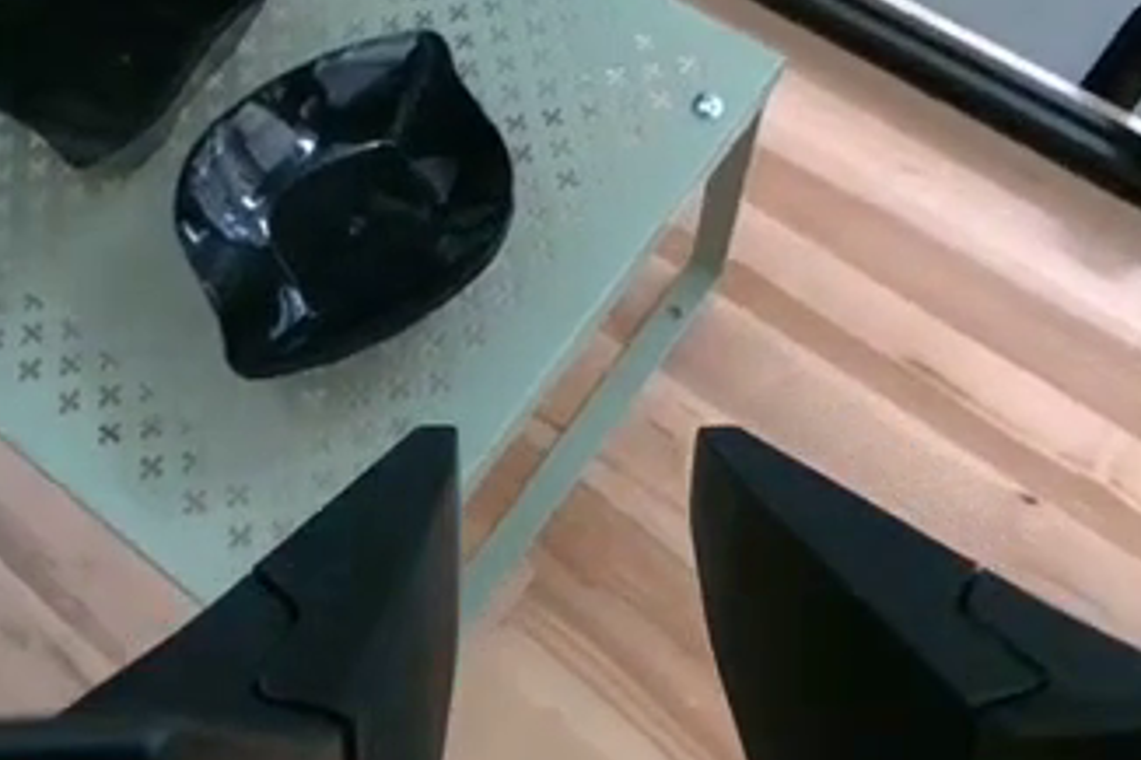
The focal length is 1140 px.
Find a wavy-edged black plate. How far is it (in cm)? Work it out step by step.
Location: (348, 173)
Endpoints: (197, 275), (495, 127)
Size in the image = √((495 - 197)² + (275 - 127)²) = 333 px
Actual size ≈ 8.9 cm
Distance from the camera = focal length × actual size / size in the image = 1140 × 8.9 / 333 = 30.5 cm
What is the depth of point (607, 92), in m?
0.348
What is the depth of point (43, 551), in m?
0.447
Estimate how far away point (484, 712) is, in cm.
41.2
